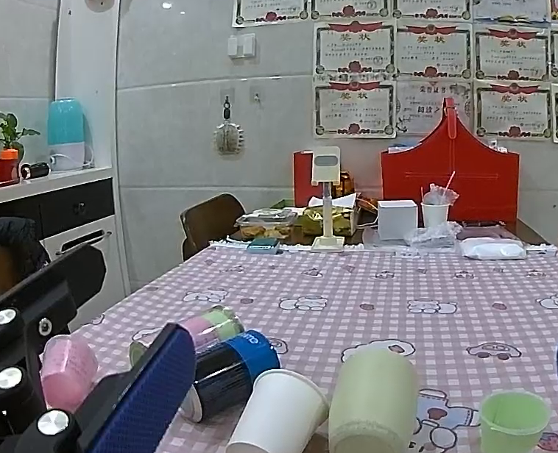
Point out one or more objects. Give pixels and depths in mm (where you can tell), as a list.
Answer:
- pink cup (69,368): 432 mm
- red bag (450,176)
- small green cup (513,426)

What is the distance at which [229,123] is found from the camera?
1626mm

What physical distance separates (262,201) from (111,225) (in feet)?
2.15

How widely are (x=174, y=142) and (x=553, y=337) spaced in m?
1.49

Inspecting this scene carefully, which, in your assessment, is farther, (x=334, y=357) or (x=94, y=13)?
(x=94, y=13)

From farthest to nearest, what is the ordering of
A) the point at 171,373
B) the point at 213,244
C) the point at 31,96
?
1. the point at 31,96
2. the point at 213,244
3. the point at 171,373

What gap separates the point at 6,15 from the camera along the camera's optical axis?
1452mm

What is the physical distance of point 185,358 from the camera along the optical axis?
0.371ft

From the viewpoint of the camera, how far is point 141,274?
1876 mm

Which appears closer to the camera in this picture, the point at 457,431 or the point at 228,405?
the point at 457,431

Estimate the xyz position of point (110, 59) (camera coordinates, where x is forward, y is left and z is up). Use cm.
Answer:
(170.0, 72.0, 65.9)

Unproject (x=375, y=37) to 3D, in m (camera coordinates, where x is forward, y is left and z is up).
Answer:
(1.417, -0.306, 0.640)

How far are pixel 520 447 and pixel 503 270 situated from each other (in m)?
0.56

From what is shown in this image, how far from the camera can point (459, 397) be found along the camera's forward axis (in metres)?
0.43

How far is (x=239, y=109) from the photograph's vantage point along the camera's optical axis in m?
1.60

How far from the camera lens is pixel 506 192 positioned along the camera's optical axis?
1208 mm

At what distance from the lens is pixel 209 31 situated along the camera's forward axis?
157.9cm

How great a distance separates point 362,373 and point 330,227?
71.9 cm
